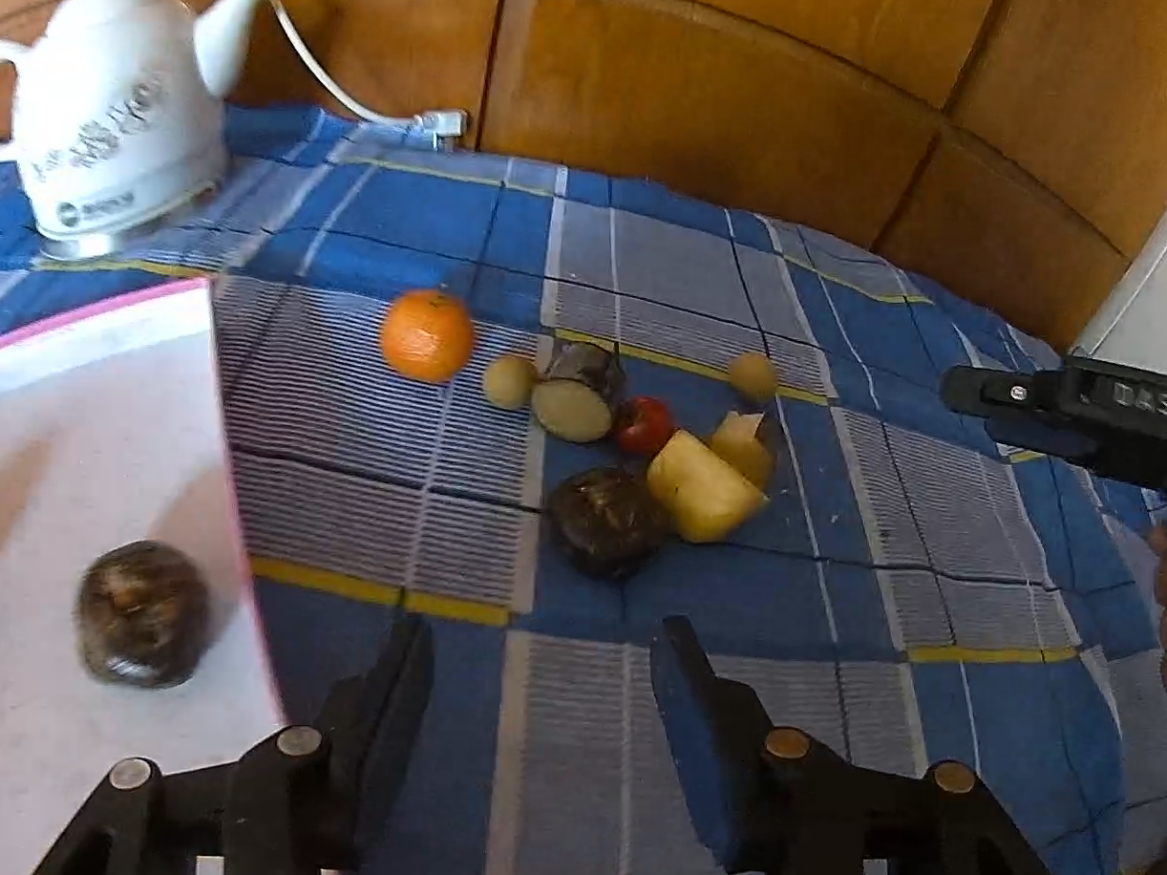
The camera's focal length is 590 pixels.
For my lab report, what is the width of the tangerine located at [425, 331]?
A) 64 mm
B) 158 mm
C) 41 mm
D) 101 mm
C)
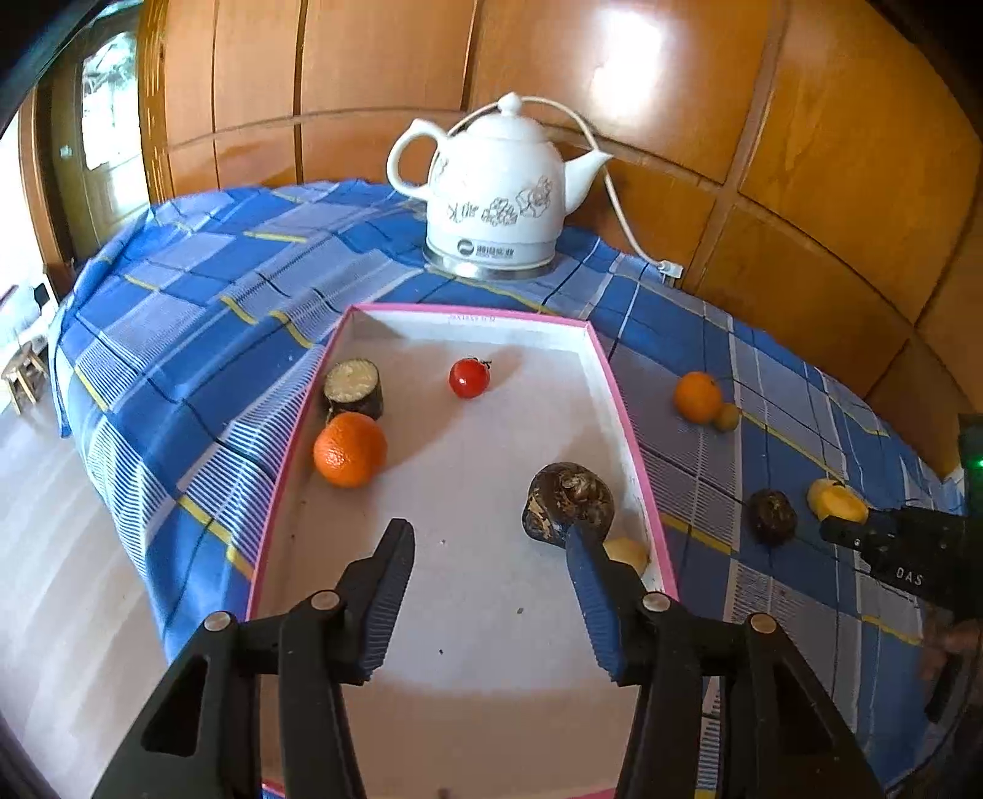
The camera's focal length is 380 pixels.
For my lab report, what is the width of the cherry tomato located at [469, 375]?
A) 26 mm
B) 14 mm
A)
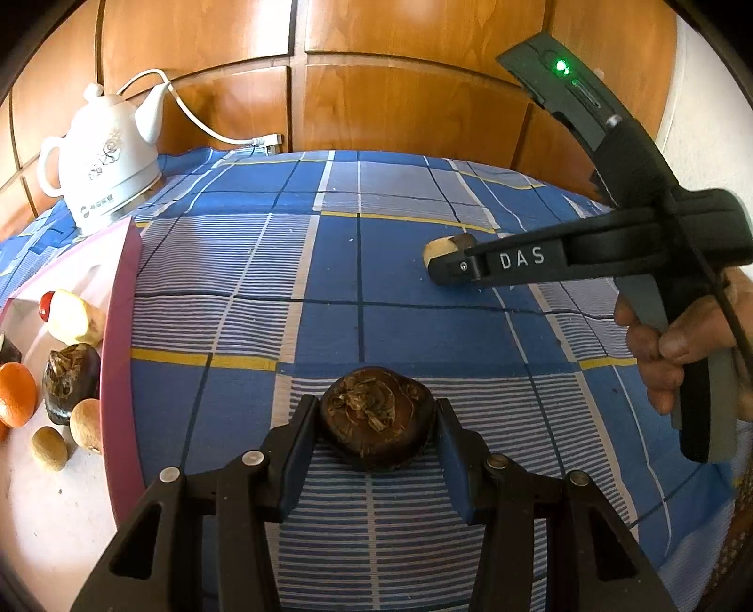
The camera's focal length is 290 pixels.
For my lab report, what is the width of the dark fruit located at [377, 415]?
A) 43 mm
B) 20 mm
A)
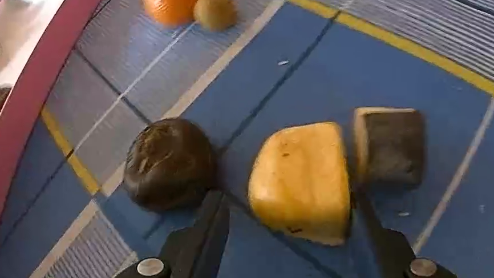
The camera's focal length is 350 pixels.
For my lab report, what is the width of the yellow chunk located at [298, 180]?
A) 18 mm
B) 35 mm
B)
